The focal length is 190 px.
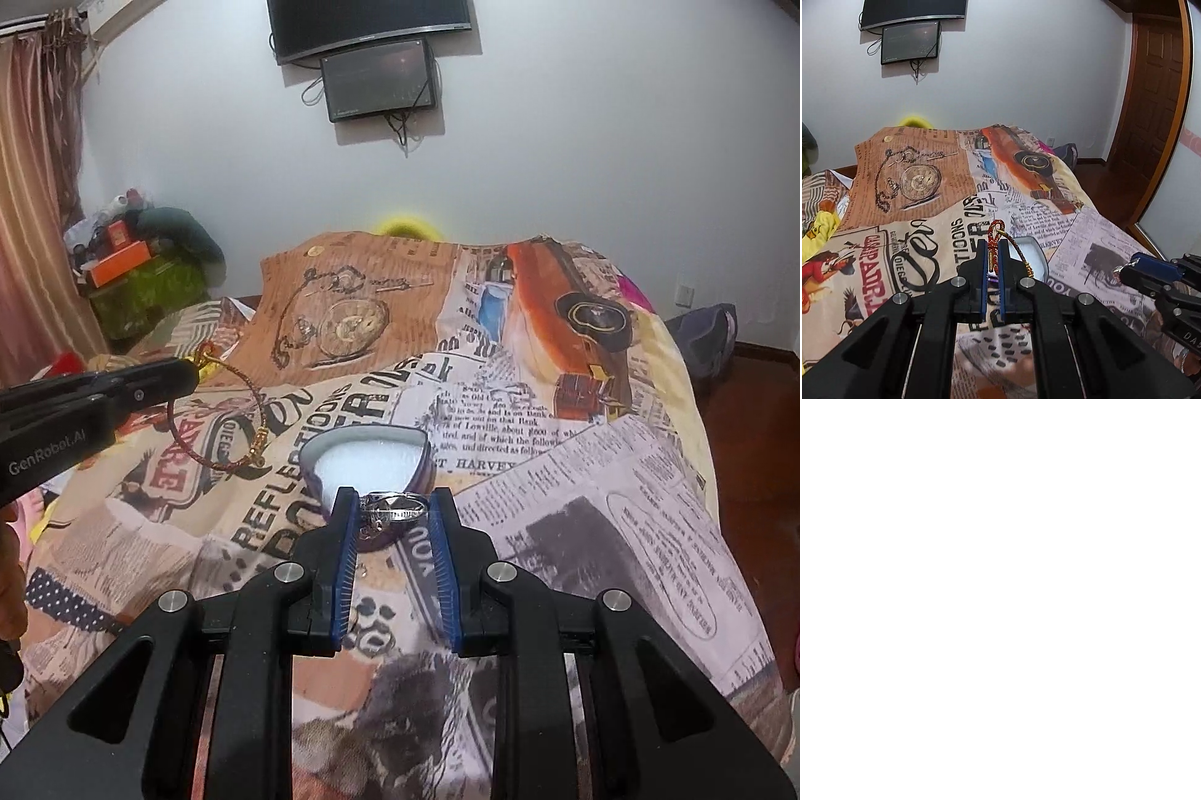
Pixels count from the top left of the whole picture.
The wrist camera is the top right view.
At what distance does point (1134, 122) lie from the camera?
1.501m

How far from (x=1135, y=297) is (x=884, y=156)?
28.14 inches

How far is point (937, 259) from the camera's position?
27.4 centimetres

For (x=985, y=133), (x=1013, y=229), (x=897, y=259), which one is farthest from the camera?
(x=985, y=133)

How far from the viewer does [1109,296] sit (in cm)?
22.9

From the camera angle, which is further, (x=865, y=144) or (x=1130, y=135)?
(x=1130, y=135)

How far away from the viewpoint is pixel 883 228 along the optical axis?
40.1 cm

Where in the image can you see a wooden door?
(1156, 101)

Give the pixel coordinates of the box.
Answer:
(1033, 252)

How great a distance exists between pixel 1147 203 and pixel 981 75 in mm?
1471

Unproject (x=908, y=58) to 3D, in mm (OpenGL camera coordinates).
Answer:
(-591, 917, -850)

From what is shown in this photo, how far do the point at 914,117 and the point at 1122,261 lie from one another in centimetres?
143.8

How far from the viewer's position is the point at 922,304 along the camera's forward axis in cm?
6.6

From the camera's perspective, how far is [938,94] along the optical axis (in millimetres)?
1153

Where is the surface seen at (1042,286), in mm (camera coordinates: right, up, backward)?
(18, -38, -76)

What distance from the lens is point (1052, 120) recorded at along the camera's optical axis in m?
1.590

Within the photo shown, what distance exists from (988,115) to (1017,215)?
1.241 metres

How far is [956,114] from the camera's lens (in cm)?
129.7

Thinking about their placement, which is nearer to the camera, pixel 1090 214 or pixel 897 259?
pixel 897 259
